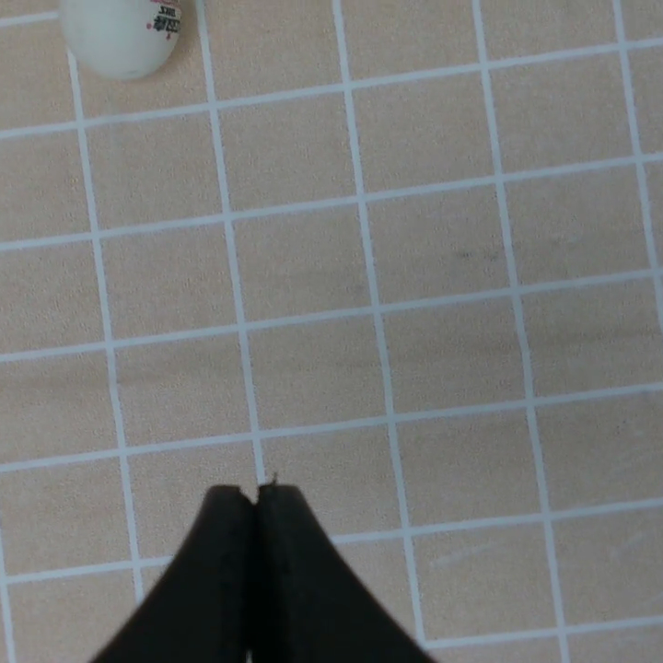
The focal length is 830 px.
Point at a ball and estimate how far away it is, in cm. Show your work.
Location: (119, 30)
Edge pixels: (66, 40), (178, 40)
Size in pixels = 178 - 66 = 112 px
Physical size ~ 3.6 cm
Depth = focal length * physical size / size in pixels = 830 * 3.6 / 112 = 26.7 cm
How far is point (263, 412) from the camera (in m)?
0.292
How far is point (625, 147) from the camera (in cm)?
29.0
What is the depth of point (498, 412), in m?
0.289
